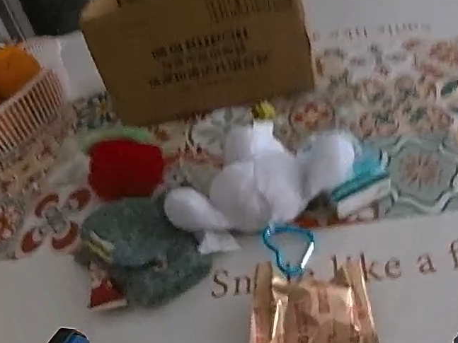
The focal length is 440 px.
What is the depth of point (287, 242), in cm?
35.4
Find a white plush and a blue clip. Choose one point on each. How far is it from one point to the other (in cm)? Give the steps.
White plush: pixel (265, 185), depth ≈ 33.3 cm
Blue clip: pixel (293, 230), depth ≈ 35.8 cm
Offset across the image ≈ 4.2 cm
Depth offset = 35.8 - 33.3 = 2.5 cm
Total distance = √(offset across the image² + depth offset²) = √(4.2² + 2.5²) = 4.9 cm
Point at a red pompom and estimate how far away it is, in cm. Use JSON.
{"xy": [124, 166], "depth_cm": 38.8}
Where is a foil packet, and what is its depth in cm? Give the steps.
Position in the image: (305, 312)
Opposite edges: (253, 308), (370, 306)
Size in the image = √((370 - 253)² + (308 - 306)²) = 117 px
Physical size ≈ 8.1 cm
Distance = focal length × physical size / size in the image = 440 × 8.1 / 117 = 30.5 cm
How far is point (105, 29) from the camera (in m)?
0.40
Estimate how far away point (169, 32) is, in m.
0.41
